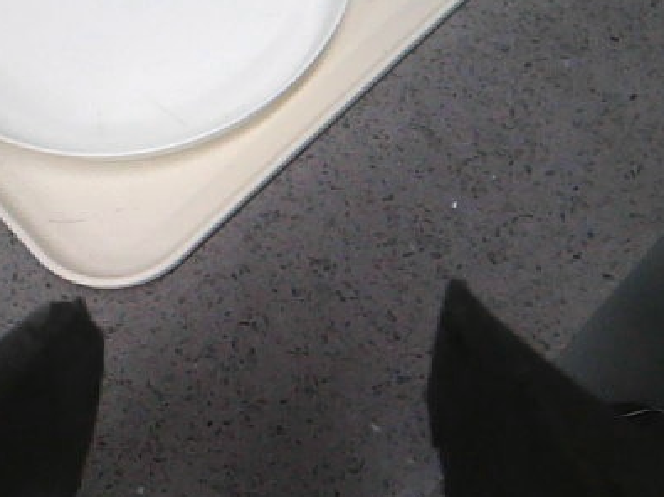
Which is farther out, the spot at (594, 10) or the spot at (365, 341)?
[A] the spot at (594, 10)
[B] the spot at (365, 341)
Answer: [A]
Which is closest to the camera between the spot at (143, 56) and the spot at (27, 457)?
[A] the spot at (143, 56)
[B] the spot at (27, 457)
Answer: [B]
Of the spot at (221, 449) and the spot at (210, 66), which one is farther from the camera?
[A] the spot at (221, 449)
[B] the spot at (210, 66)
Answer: [B]
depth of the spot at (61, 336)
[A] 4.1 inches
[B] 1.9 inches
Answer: [A]
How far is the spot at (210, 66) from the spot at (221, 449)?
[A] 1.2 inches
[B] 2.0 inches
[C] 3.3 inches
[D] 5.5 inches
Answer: [D]
